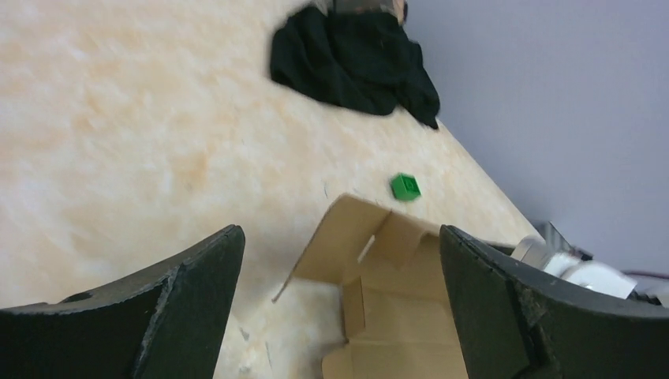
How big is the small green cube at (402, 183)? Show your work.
Physical size ≈ 3.9 cm
Edges: (399, 173), (409, 199)
Apparent size = √((409 - 399)² + (199 - 173)²) = 28 px
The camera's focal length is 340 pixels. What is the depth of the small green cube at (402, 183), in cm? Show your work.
Depth = focal length · physical size / apparent size = 340 · 3.9 / 28 = 47.4 cm
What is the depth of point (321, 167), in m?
0.418
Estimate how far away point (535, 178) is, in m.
0.745
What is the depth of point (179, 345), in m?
0.090
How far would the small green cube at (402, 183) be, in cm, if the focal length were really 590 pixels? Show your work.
Depth = focal length · physical size / apparent size = 590 · 3.9 / 28 = 82.2 cm
